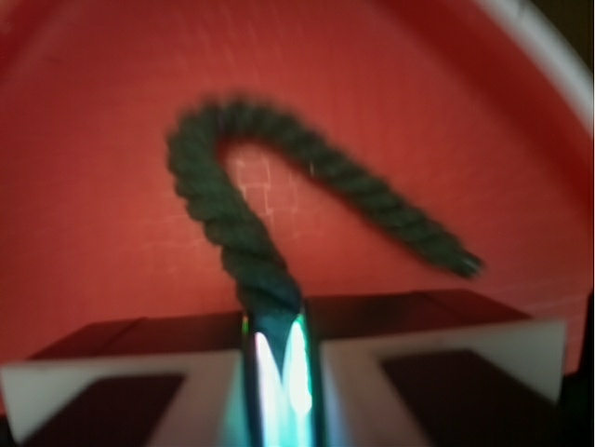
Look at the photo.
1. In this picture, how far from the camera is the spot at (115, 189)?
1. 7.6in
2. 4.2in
2. 4.2in
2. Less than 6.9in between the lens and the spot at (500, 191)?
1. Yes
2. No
1. Yes
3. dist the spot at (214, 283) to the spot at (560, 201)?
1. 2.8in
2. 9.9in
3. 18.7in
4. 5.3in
4. 5.3in
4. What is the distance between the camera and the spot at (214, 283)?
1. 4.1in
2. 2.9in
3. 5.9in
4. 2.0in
1. 4.1in
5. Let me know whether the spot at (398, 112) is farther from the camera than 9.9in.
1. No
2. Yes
1. No
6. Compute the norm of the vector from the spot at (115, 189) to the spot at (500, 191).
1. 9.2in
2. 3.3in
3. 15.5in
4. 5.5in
4. 5.5in
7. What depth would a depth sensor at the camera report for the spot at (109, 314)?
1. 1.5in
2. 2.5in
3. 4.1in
3. 4.1in
